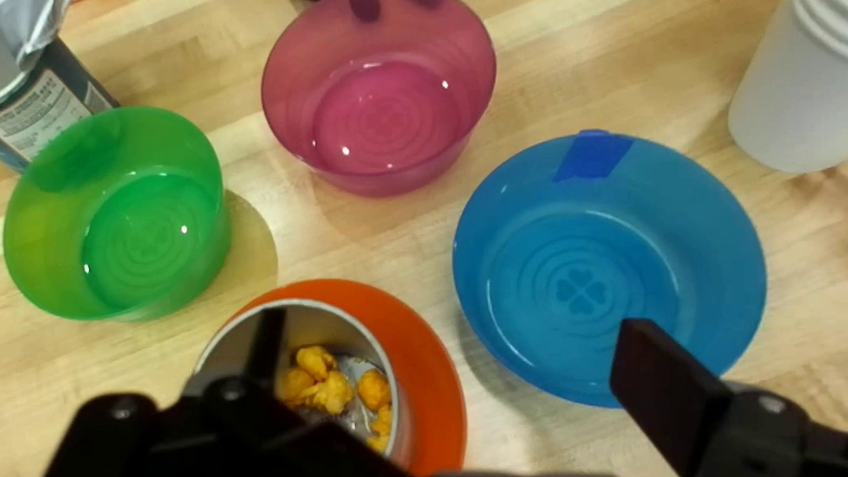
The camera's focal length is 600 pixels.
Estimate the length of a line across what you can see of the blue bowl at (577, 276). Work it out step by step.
True size ≈ 12.6 cm
Edge pixels: (464, 315), (748, 218)
Size in the image = √((748 − 464)² + (315 − 218)²) = 300 px
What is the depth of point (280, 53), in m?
0.327
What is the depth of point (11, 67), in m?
0.348
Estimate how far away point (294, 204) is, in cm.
34.1
